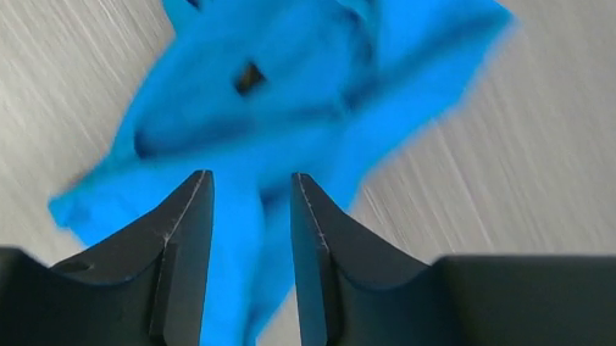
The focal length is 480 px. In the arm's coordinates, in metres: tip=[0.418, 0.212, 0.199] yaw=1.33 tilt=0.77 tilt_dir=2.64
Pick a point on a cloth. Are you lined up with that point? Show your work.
Cloth: pixel (303, 65)
Where the gripper would land if lowered vertically: (197, 125)
Gap right in the image ≈ 0.059 m
Gap up in the image ≈ 0.035 m
Image right, in the arm's axes = (cos(yaw), sin(yaw)) = (cos(1.33), sin(1.33)) = (0.238, 0.971)
Image up, in the arm's axes = (-sin(yaw), cos(yaw)) = (-0.971, 0.238)
Move = gap right × image right + gap up × image up = 0.059 × (0.238, 0.971) + 0.035 × (-0.971, 0.238) = (-0.020, 0.066) m
Target = tip + move = (0.418, 0.212) + (-0.020, 0.066) = (0.398, 0.278) m
Length of the move = √((-0.020)² + 0.066²) = 0.069 m
Lined up (within 0.02 m)? 0.069 ≥ 0.02, so no
